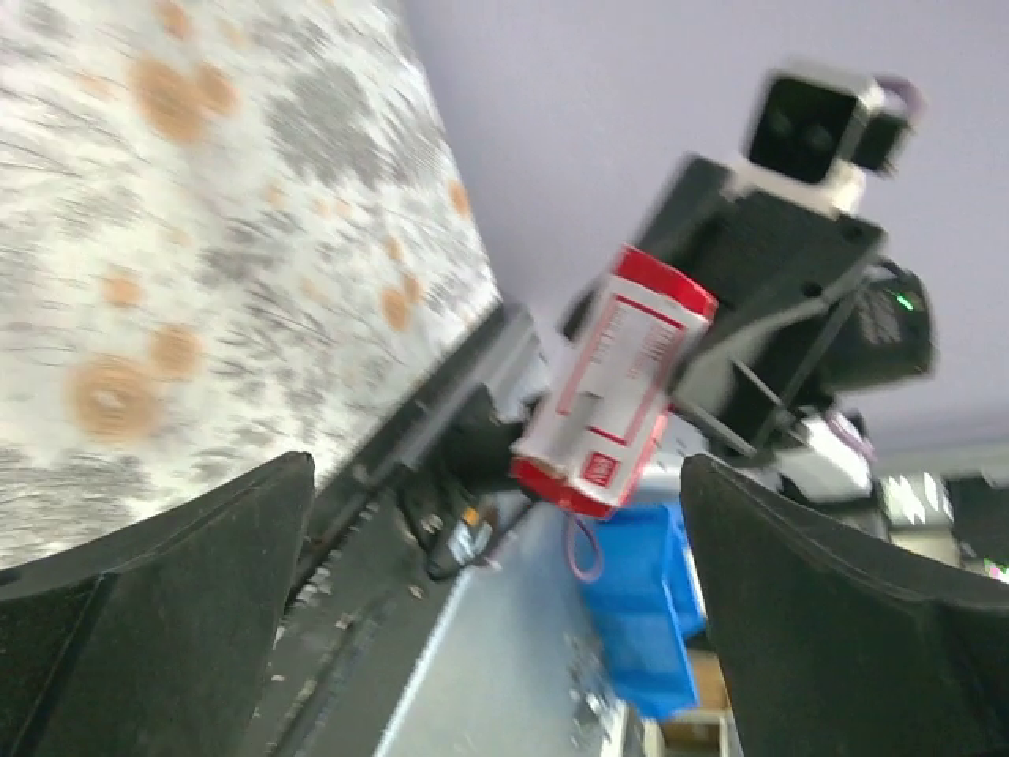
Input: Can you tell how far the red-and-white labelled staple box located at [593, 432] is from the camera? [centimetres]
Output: The depth is 19.1 centimetres.
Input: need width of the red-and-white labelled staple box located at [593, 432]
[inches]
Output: 1.3 inches wide.
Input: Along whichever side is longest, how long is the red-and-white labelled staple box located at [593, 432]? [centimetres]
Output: It comes to about 8.4 centimetres.
